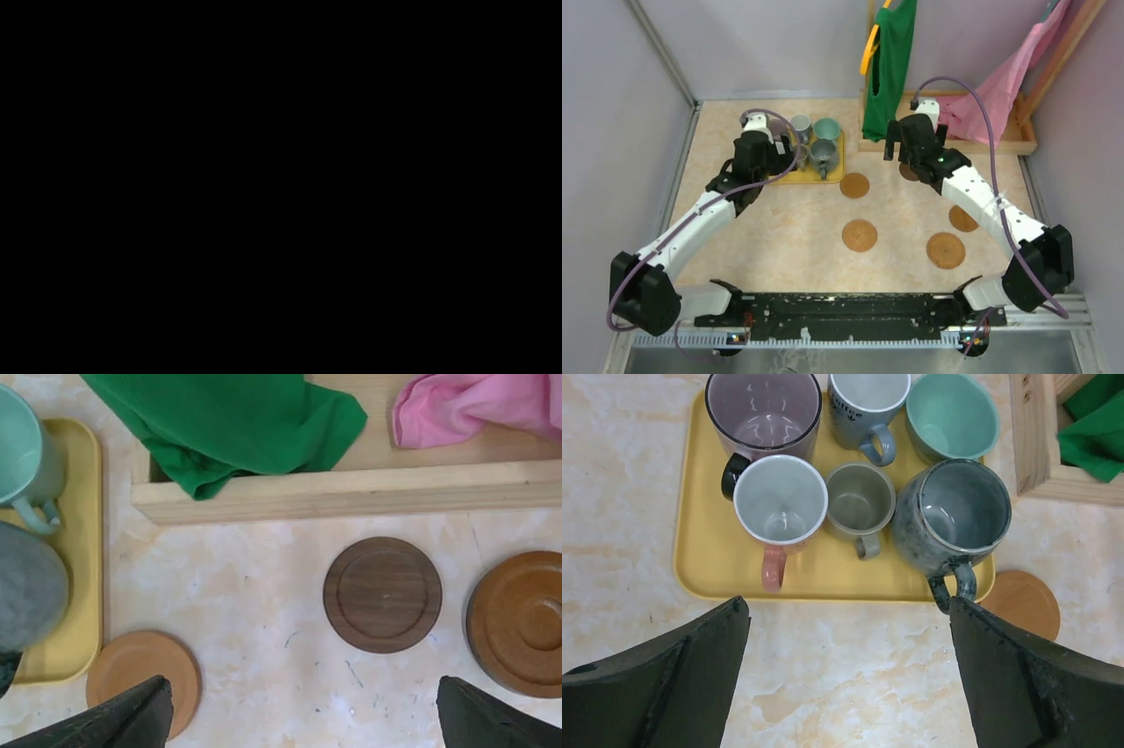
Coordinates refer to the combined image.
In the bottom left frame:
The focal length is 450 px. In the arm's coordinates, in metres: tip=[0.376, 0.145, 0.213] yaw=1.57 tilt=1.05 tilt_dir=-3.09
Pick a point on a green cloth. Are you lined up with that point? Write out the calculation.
Green cloth: at (227, 406)
Spot straight below the gripper: (330, 692)
Error right in the picture ≈ -0.053 m
Error up in the picture ≈ 0.157 m
Picture right, in the arm's axes = (cos(yaw), sin(yaw)) = (cos(1.57), sin(1.57)) = (0.001, 1.000)
Picture up, in the arm's axes = (-sin(yaw), cos(yaw)) = (-1.000, 0.001)
Move = error right × picture right + error up × picture up = -0.053 × (0.001, 1.000) + 0.157 × (-1.000, 0.001) = (-0.157, -0.053) m
Goal = tip + move = (0.376, 0.145) + (-0.157, -0.053) = (0.219, 0.092) m
Distance to move = √((-0.157)² + (-0.053)²) = 0.166 m
Lined up (within 0.02 m)? 0.166 ≥ 0.02, so no
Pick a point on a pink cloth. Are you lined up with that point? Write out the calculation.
Pink cloth: at (546, 390)
Spot straight below the gripper: (330, 692)
Error right in the picture ≈ 0.158 m
Error up in the picture ≈ 0.215 m
Picture right, in the arm's axes = (cos(yaw), sin(yaw)) = (cos(1.57), sin(1.57)) = (0.001, 1.000)
Picture up, in the arm's axes = (-sin(yaw), cos(yaw)) = (-1.000, 0.001)
Move = error right × picture right + error up × picture up = 0.158 × (0.001, 1.000) + 0.215 × (-1.000, 0.001) = (-0.215, 0.158) m
Goal = tip + move = (0.376, 0.145) + (-0.215, 0.158) = (0.161, 0.303) m
Distance to move = √((-0.215)² + 0.158²) = 0.267 m
Lined up (within 0.02 m)? 0.267 ≥ 0.02, so no
